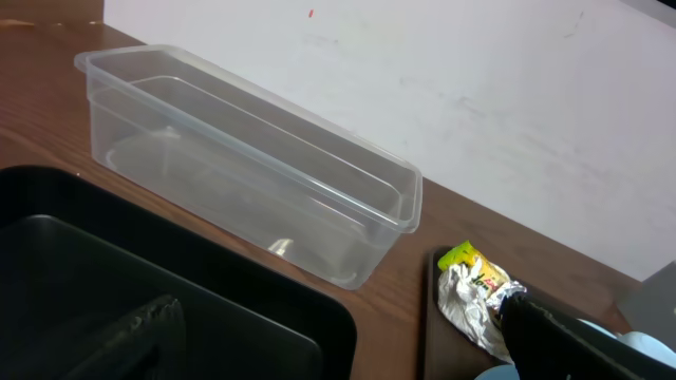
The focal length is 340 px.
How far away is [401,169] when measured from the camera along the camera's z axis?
0.371m

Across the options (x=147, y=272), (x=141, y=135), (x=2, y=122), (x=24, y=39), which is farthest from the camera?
(x=24, y=39)

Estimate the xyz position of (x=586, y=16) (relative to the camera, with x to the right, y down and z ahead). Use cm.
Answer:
(34.5, -24.5, 47.5)

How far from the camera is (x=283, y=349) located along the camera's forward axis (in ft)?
0.821

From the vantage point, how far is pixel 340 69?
571 millimetres

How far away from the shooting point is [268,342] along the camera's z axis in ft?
0.820

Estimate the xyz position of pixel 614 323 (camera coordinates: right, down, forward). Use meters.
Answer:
(0.383, 0.186, 0.475)

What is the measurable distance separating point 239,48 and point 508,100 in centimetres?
45.6

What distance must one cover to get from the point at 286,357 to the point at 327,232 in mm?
101

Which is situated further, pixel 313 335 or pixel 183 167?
pixel 183 167

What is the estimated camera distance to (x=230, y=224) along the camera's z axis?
318 mm

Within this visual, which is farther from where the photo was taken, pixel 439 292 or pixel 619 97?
pixel 619 97

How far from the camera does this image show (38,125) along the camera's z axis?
341mm

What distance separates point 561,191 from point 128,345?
67.3 centimetres

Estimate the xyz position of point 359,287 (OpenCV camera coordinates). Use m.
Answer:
(0.019, 0.095, 0.336)

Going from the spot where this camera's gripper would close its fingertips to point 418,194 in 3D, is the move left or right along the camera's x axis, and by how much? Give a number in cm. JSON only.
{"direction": "right", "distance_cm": 7.5}

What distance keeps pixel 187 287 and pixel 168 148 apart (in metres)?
0.120

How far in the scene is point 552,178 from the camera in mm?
584

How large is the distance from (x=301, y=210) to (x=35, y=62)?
0.415 metres

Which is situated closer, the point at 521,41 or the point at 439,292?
the point at 439,292

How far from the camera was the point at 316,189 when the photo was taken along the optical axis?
0.273 metres

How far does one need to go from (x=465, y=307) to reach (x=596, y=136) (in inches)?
16.18

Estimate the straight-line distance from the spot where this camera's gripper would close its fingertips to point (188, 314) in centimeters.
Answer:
18.9

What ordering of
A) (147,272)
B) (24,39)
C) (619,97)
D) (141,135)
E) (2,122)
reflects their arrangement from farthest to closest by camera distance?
(619,97)
(24,39)
(2,122)
(141,135)
(147,272)

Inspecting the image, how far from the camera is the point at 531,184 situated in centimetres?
59.5

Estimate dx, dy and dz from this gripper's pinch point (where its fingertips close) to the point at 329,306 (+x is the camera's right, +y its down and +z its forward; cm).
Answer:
(-0.8, 5.3, 16.1)

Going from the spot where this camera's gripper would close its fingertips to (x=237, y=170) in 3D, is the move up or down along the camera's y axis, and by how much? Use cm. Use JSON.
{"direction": "up", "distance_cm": 5.1}
